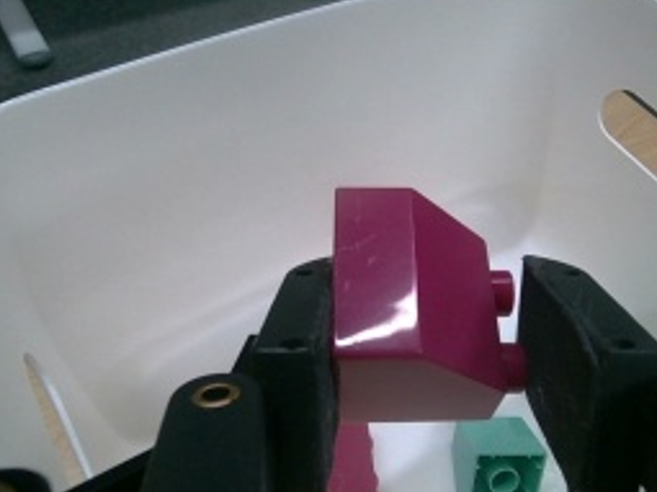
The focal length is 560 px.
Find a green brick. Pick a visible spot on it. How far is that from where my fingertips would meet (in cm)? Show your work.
Where the fingertips would meet: at (424, 310), depth ≈ 11.4 cm
Green brick: at (498, 454), depth ≈ 22.7 cm
Forward = object depth - fingertip depth = 22.7 - 11.4 = 11.3 cm
Right of the fingertips ≈ 4.0 cm
Down from the fingertips ≈ 6.6 cm
Distance = sqrt(forward^2 + right^2 + down^2) = sqrt(11.3^2 + 4.0^2 + 6.6^2) = 13.7 cm
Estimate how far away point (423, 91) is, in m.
0.249
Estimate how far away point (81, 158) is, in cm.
17.2
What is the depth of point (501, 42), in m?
0.252
